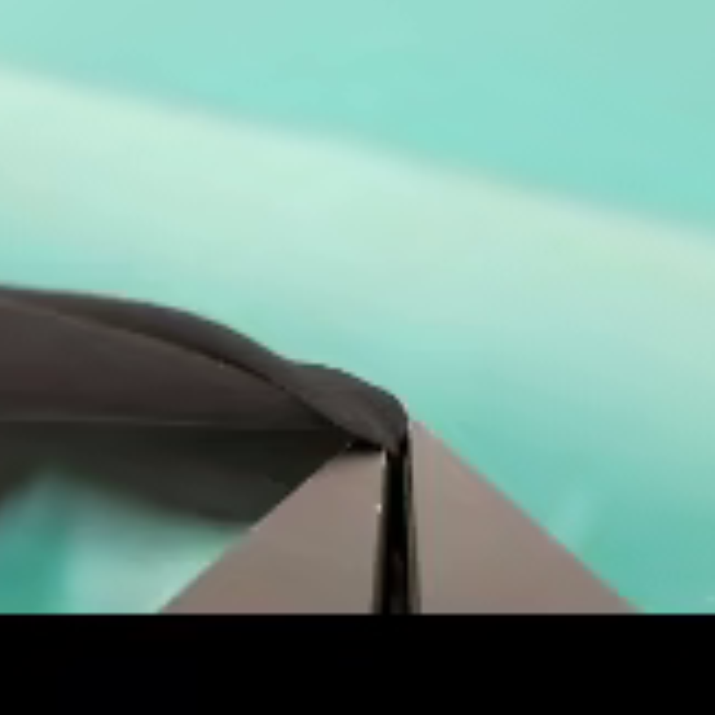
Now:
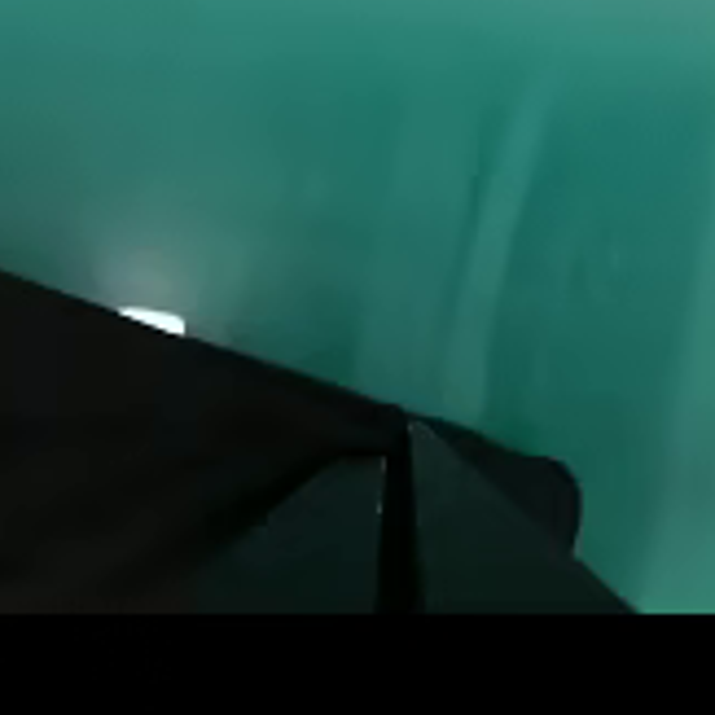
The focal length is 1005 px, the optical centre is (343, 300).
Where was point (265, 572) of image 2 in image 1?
on the gripper
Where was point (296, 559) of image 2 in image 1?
on the gripper
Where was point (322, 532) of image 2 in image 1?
on the gripper
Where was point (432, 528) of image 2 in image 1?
on the gripper
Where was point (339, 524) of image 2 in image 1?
on the gripper
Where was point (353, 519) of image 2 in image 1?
on the gripper
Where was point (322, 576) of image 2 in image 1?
on the gripper
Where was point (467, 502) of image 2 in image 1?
on the gripper
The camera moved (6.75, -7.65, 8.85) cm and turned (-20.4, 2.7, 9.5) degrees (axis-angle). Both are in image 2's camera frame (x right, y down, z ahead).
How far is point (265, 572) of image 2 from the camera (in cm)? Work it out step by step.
In image 1: it moves with the camera, so can't triangulate
Depth by eye ≈ 11.1 cm
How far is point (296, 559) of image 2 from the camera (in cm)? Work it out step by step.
In image 1: it moves with the camera, so can't triangulate
Depth by eye ≈ 11.4 cm
